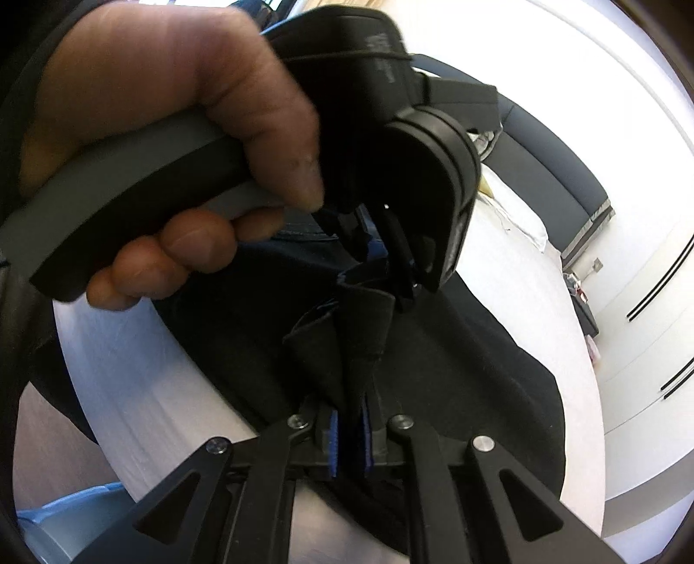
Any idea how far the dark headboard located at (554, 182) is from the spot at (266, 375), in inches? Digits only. 75.3
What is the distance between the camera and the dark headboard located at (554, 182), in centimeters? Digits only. 120.3
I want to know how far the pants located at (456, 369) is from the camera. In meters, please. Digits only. 0.164
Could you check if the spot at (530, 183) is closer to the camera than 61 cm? nope
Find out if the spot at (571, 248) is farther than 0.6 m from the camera yep
